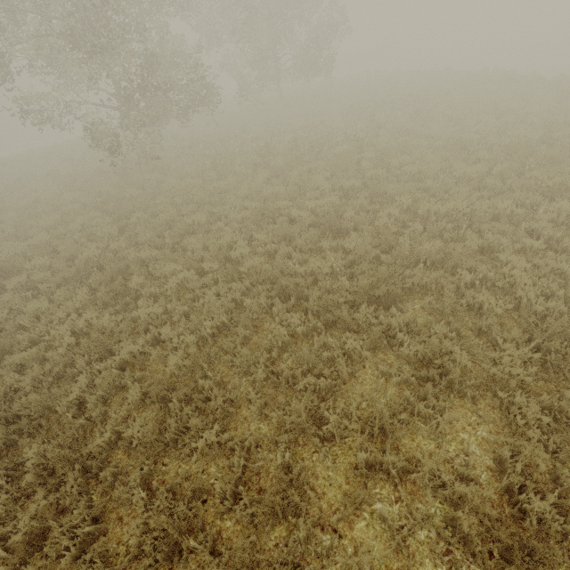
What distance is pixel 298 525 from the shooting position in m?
3.26

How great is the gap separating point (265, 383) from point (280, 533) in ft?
6.59

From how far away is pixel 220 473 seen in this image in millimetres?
3990

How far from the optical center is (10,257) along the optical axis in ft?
31.9

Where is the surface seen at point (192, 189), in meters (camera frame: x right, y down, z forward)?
(-3.86, -4.01, 11.93)

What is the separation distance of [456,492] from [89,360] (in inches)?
252

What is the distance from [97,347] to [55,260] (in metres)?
5.24

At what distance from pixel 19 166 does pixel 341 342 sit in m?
30.1

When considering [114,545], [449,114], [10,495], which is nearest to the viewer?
[114,545]

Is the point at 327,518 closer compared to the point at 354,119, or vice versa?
the point at 327,518

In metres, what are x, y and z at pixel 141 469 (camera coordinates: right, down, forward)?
(-2.06, 2.65, 4.08)

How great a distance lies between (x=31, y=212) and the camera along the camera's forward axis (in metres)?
12.8

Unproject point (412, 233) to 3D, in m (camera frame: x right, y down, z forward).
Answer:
(3.23, -1.29, 7.20)

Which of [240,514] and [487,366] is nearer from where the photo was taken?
[240,514]

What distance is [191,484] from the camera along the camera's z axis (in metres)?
3.64

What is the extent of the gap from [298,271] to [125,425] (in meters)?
4.38

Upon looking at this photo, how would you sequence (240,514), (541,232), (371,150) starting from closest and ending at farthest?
1. (240,514)
2. (541,232)
3. (371,150)

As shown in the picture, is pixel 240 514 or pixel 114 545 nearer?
pixel 240 514

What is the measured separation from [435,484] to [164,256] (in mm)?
8167

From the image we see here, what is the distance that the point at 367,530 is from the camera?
3293mm

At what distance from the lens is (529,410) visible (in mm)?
3539

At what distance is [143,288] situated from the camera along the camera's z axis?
7.33m
